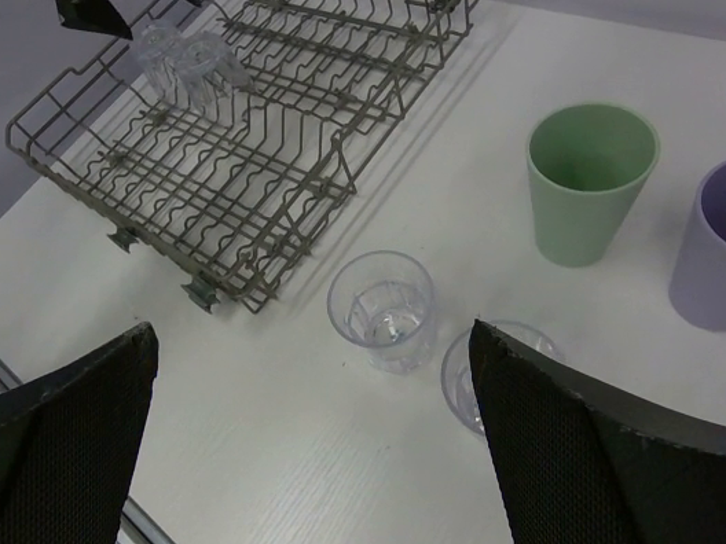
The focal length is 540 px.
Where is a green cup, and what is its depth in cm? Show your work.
Location: (593, 151)
Endpoints: (537, 246), (618, 107)
Size in pixels = sqrt((618 - 537)**2 + (246 - 107)**2) = 161 px
Real size ~ 13.0 cm
Distance from the camera = focal length * real size / size in pixels = 540 * 13.0 / 161 = 43.6 cm
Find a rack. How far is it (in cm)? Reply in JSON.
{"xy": [340, 30], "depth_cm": 72.1}
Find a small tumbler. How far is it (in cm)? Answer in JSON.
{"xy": [715, 278], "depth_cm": 35.2}
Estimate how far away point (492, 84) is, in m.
0.603
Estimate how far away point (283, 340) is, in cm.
51.7
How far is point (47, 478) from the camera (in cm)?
8.9
